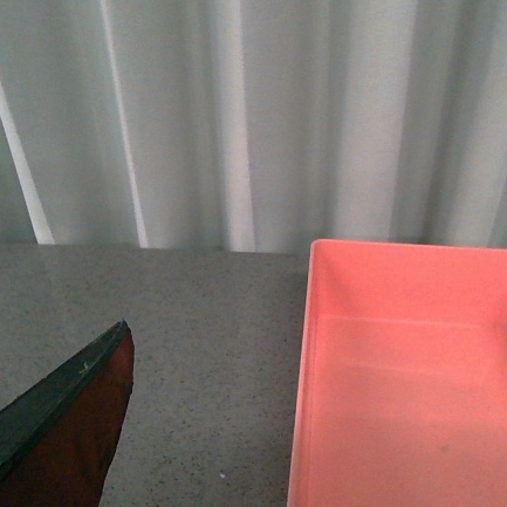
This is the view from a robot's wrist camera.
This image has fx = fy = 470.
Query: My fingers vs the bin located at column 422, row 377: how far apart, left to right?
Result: right by 5.4 inches
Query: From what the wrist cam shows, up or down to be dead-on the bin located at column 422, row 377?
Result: down
